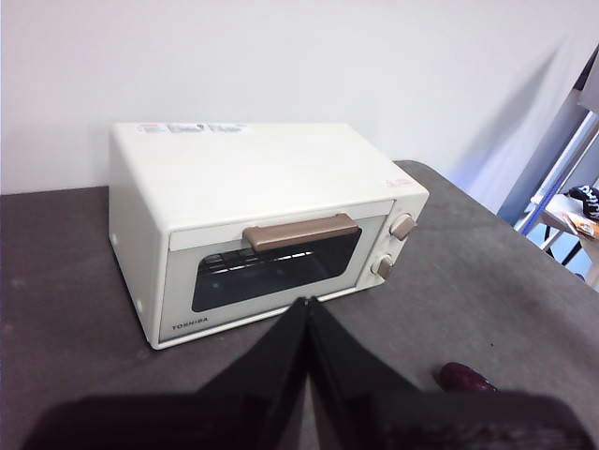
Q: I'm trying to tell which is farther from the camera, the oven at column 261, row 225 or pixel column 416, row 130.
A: pixel column 416, row 130
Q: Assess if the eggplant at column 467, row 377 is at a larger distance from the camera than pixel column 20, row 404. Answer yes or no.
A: yes
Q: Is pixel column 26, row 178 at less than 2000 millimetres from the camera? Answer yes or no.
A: yes
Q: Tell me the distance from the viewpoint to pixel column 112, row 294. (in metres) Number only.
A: 0.559
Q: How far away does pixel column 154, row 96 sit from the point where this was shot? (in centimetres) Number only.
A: 69.5
